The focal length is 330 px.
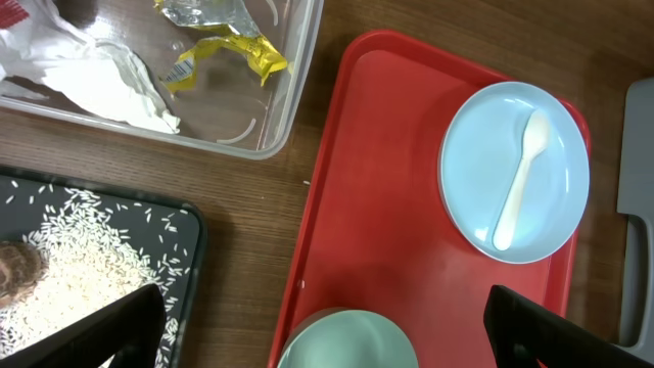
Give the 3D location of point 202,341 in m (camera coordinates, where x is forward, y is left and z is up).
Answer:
(0.274, 0.104, -0.130)

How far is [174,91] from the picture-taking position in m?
0.274

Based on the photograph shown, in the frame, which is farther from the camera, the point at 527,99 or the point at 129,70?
the point at 527,99

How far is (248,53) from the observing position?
0.874 ft

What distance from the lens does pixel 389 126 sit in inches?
12.72

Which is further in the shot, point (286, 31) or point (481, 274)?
point (481, 274)

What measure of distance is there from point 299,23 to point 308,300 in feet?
0.749

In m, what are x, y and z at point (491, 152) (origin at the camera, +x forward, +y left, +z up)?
(0.347, -0.172, 0.034)

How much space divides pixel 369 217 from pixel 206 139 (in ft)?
0.529

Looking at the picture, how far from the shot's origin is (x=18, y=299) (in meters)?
0.237

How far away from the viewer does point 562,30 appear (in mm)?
390

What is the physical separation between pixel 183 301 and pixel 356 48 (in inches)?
10.47

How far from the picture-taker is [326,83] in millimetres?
312

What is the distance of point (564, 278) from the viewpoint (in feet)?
1.164

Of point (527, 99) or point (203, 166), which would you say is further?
point (527, 99)

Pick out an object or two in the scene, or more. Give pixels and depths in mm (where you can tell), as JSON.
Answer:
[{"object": "black tray", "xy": [188, 230], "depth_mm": 272}, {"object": "light blue bowl", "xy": [347, 342], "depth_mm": 295}, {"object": "clear tub", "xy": [296, 92]}, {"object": "light blue plate", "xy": [514, 169], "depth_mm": 353}, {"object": "white napkin", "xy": [112, 87], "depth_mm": 236}]

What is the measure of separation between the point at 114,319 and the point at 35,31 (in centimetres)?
27.8

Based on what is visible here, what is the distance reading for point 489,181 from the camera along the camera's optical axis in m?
0.345
